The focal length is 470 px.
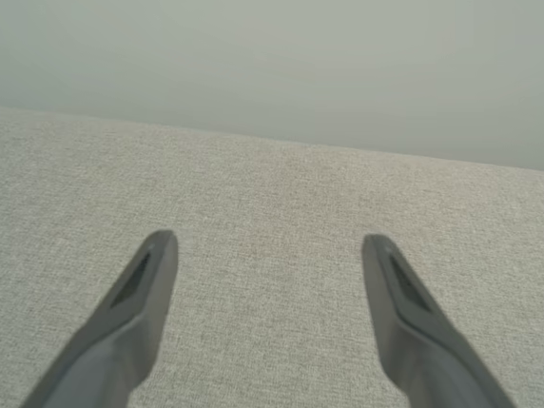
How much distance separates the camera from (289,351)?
0.255 meters

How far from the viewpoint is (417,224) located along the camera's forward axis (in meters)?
0.357

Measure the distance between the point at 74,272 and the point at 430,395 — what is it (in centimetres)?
25.9

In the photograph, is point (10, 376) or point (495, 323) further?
point (495, 323)

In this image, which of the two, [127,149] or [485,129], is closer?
[127,149]

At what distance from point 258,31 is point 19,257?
0.432 meters

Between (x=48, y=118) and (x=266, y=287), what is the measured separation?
321 millimetres

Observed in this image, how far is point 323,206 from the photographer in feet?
1.195

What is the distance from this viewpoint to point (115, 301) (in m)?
0.087

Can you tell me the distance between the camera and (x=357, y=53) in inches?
23.69

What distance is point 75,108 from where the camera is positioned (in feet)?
2.389

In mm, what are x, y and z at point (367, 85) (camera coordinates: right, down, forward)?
(127, -158, 625)

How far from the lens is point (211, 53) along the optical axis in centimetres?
63.4

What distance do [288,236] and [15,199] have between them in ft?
0.668

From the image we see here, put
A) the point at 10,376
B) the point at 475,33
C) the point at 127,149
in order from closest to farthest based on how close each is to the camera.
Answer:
1. the point at 10,376
2. the point at 127,149
3. the point at 475,33

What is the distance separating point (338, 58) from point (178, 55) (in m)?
0.220

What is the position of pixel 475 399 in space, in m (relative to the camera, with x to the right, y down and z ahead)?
(0.029, 0.028, 0.068)

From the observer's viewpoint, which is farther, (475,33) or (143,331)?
(475,33)

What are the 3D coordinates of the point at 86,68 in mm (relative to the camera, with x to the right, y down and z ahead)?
(-277, -203, 683)

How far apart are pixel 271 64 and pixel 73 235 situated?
403mm

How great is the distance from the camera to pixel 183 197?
35.7 cm

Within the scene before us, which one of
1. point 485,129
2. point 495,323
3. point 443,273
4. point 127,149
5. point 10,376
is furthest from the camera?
point 485,129

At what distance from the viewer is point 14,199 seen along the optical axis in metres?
0.337
